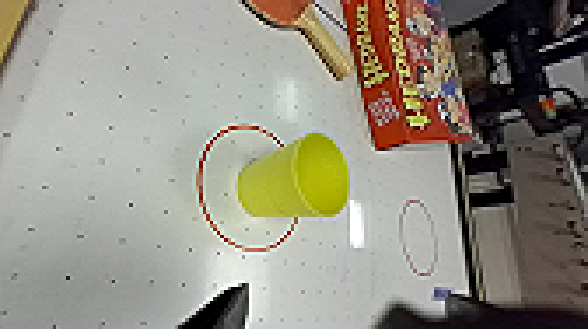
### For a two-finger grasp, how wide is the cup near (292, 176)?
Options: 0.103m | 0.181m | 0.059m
0.059m

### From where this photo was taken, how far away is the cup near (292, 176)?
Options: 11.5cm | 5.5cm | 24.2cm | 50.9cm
24.2cm

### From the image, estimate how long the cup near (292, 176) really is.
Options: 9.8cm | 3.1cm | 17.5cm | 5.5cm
9.8cm

